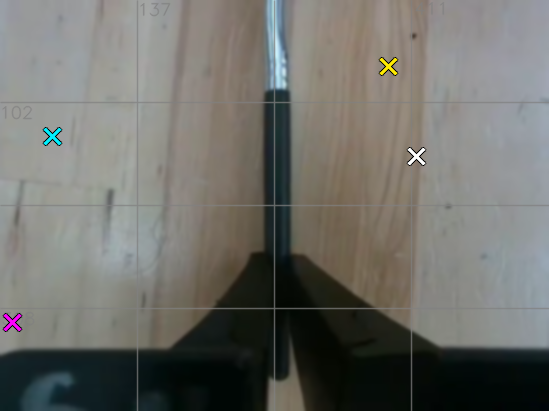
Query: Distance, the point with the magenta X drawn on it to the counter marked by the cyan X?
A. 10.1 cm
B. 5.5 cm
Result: B.
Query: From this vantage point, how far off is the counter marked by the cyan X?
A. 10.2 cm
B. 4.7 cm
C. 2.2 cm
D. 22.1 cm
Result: A.
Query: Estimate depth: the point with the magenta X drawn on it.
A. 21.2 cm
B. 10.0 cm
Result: B.
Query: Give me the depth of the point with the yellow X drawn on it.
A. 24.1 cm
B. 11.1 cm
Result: B.
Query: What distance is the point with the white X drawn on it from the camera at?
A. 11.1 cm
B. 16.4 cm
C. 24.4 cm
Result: A.
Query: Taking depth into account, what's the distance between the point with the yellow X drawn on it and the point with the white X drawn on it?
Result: 2.7 cm
